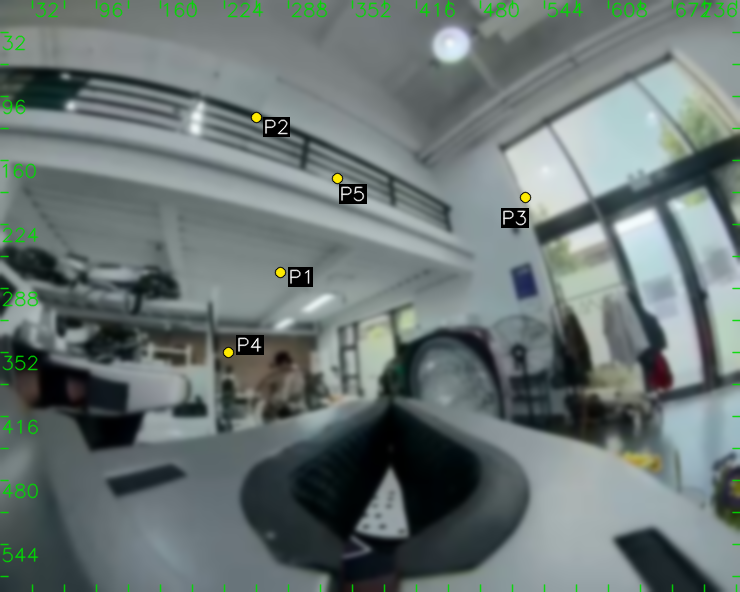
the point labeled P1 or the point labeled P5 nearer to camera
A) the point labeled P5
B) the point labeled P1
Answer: A)
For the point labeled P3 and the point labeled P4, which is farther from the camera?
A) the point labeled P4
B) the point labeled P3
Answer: A)
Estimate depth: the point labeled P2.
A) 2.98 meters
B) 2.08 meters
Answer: B)
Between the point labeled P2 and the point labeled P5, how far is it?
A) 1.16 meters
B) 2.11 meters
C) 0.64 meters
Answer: A)
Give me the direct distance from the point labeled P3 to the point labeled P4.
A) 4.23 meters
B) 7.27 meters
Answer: B)
